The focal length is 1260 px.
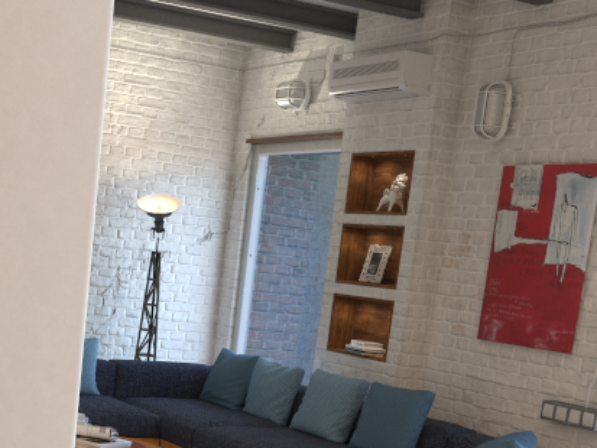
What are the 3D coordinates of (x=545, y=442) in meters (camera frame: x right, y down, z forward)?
(1.32, 1.15, 6.77)

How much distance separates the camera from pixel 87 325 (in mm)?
9597

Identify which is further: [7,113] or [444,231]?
[444,231]

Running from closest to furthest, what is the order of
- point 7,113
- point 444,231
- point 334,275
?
point 7,113
point 444,231
point 334,275

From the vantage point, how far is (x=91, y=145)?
1.62m

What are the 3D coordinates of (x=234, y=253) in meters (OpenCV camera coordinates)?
(-0.49, 0.23, 10.01)

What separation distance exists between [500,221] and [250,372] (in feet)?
6.97

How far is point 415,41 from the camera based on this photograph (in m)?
7.99

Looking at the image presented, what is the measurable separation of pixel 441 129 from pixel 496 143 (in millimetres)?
401

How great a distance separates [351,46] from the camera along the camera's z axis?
892 centimetres

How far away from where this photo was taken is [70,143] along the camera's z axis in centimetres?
161

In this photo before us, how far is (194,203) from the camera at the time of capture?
10.0 m

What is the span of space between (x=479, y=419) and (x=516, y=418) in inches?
12.3

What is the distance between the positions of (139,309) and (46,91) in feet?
27.3

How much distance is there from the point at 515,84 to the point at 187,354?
373cm

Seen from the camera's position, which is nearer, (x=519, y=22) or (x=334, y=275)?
(x=519, y=22)

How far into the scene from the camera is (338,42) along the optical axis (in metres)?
9.08

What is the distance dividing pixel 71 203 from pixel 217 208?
8535 mm

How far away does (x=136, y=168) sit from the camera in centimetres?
978

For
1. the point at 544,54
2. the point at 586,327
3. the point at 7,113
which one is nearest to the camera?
the point at 7,113

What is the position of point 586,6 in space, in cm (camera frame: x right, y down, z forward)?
(144, -105, 705)

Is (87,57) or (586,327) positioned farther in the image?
(586,327)

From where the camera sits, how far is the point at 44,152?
1588 millimetres
